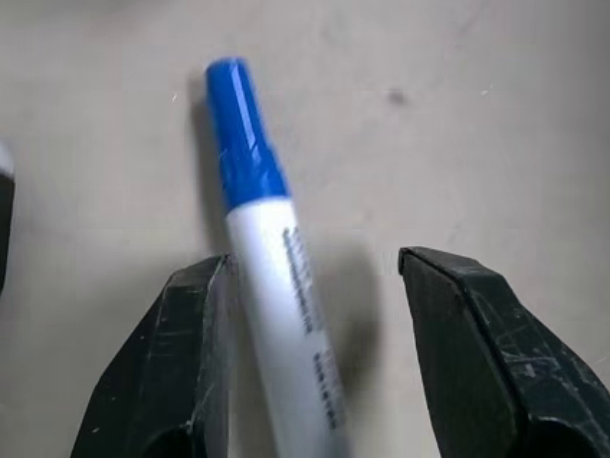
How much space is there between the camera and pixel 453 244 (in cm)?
12.8

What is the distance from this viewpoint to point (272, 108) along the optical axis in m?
0.131

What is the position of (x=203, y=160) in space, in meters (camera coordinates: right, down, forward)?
(-0.023, -0.015, 0.126)

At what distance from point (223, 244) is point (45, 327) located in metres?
0.041

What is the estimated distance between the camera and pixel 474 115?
0.136m

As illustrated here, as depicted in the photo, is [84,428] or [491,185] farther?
[491,185]

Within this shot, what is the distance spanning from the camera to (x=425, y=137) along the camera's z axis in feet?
0.438

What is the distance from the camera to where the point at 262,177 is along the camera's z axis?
4.46 inches

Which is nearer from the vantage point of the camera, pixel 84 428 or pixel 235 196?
pixel 84 428

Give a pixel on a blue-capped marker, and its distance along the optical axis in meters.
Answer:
(263,238), 0.110 meters

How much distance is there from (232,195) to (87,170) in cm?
3.5

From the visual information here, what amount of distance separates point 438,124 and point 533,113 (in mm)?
24

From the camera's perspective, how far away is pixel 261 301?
0.108 m

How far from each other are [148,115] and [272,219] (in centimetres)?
4.1

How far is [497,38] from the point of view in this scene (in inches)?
5.59

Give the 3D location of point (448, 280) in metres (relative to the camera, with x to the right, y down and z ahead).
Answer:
(0.022, 0.008, 0.088)

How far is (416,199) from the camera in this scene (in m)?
0.130
